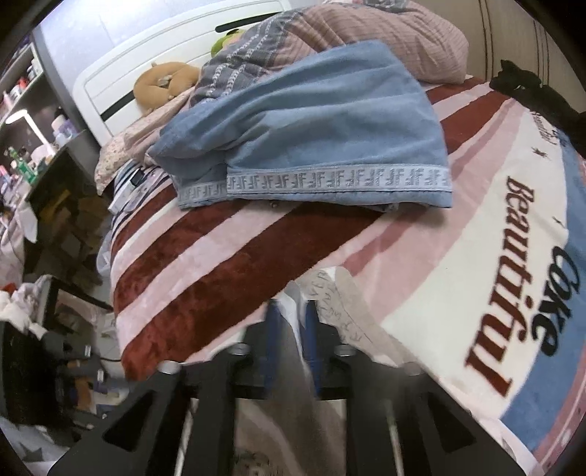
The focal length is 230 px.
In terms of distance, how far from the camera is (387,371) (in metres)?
0.065

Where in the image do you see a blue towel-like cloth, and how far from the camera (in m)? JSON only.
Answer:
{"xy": [311, 139], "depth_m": 0.204}

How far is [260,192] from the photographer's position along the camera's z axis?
243mm

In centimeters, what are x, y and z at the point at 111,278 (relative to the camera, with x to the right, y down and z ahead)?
(-32.7, 5.5, 32.3)

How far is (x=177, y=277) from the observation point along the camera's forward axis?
0.812ft

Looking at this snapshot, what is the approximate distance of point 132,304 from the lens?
252 mm

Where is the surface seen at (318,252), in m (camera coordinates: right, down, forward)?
(0.028, 0.003, 0.207)

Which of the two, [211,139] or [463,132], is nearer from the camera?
[211,139]

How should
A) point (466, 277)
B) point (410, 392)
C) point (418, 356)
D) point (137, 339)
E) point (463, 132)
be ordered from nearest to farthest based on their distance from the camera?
1. point (410, 392)
2. point (418, 356)
3. point (466, 277)
4. point (137, 339)
5. point (463, 132)

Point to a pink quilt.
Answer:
[396,37]

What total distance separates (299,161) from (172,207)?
25.3cm

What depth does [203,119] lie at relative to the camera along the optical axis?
8.68 inches

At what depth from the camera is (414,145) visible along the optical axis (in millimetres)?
169

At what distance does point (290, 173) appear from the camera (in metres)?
0.214

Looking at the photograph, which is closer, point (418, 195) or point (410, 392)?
point (410, 392)

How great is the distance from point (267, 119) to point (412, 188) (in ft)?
0.510

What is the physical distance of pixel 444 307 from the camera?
0.147 meters

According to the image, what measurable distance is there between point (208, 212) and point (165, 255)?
0.281 feet

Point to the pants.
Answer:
(341, 293)

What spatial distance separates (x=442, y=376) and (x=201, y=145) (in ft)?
1.094
